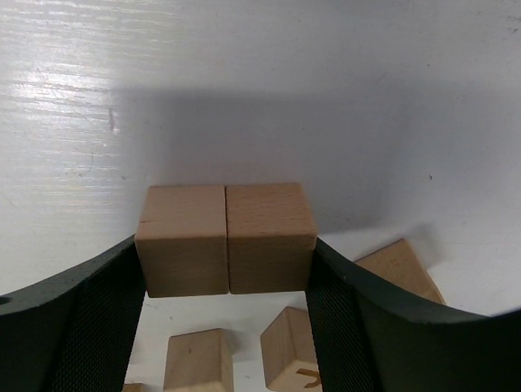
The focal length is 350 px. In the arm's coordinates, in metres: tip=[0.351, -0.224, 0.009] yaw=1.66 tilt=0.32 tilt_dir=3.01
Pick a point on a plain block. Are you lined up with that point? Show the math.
Plain block: pixel (198, 378)
Going straight down, the gripper lands at: (224, 234)
Error right in the picture ~ -0.014 m
Error up in the picture ~ -0.072 m
Picture right, in the arm's axes = (cos(yaw), sin(yaw)) = (cos(1.66), sin(1.66)) = (-0.089, 0.996)
Picture up, in the arm's axes = (-sin(yaw), cos(yaw)) = (-0.996, -0.089)
Move = error right * picture right + error up * picture up = -0.014 * (-0.089, 0.996) + (-0.072) * (-0.996, -0.089) = (0.073, -0.008) m
New position = tip + move = (0.351, -0.224) + (0.073, -0.008) = (0.424, -0.232) m
Length of the move = sqrt(0.073**2 + (-0.008)**2) = 0.073 m
Lined up (within 0.02 m)? 0.073 >= 0.02, so no
